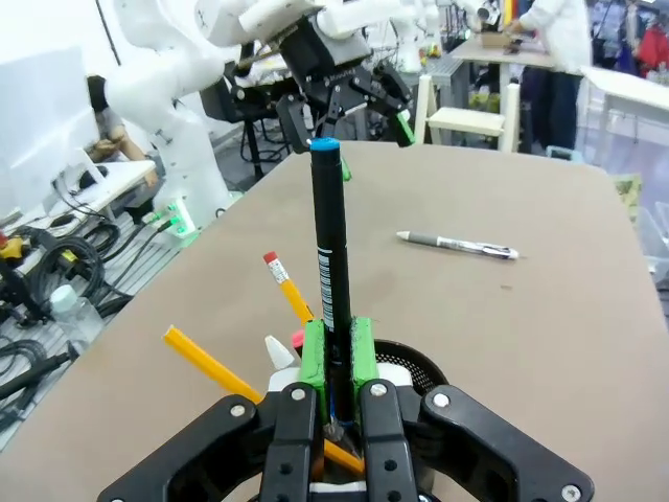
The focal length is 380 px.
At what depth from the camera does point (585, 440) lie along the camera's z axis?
0.214 meters

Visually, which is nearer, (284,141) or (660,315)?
(660,315)

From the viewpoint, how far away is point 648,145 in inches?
105.84

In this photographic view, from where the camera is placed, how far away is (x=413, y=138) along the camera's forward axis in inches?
15.69

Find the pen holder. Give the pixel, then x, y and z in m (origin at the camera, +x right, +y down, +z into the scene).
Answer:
[420,368], at (0.045, 0.057, 0.190)

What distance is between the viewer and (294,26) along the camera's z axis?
0.316m

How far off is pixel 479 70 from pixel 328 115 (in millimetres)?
3512

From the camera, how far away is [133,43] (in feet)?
1.913

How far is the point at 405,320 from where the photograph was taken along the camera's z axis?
0.341 metres

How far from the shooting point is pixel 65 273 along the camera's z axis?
691 millimetres

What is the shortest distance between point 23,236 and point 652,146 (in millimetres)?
4514

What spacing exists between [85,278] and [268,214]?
48.4cm

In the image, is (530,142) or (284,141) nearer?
(530,142)

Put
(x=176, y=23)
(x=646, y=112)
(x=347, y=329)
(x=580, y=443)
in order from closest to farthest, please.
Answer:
(x=347, y=329), (x=580, y=443), (x=176, y=23), (x=646, y=112)

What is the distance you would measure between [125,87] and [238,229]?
347 millimetres

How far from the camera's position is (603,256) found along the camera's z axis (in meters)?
0.367

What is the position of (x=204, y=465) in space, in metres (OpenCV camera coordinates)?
(-0.032, 0.050, 0.079)

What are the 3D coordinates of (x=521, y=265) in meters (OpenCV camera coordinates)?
(0.201, 0.006, 0.378)
